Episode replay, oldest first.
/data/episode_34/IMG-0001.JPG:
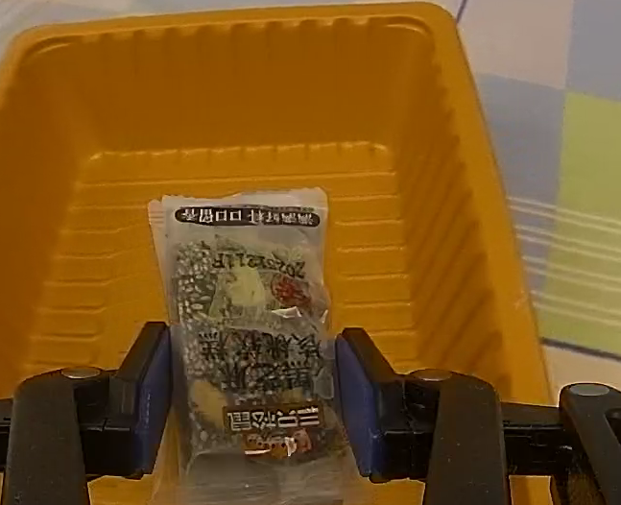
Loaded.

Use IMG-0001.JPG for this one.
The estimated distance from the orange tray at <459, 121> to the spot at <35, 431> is 8.7 inches.
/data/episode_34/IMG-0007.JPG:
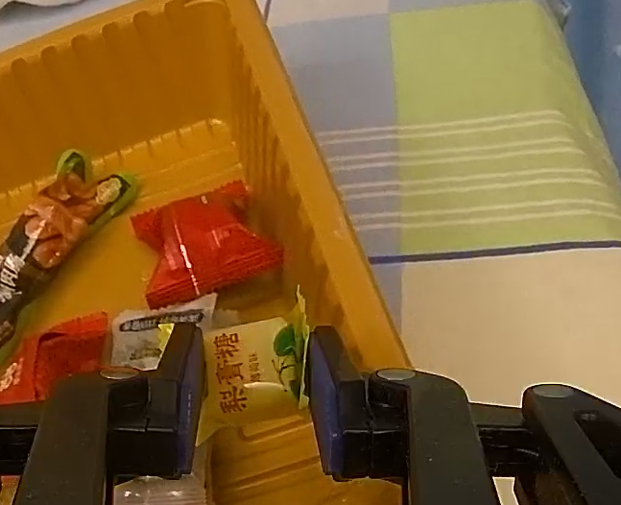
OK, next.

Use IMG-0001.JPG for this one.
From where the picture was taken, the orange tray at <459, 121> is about 10.6 inches away.
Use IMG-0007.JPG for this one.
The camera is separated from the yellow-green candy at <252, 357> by 5.6 inches.
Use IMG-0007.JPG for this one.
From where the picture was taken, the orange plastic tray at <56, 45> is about 12.5 inches away.
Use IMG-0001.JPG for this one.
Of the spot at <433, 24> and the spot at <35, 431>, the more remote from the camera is the spot at <433, 24>.
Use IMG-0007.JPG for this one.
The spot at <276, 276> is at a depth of 10.8 inches.
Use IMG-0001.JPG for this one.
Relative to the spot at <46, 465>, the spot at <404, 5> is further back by 9.8 inches.
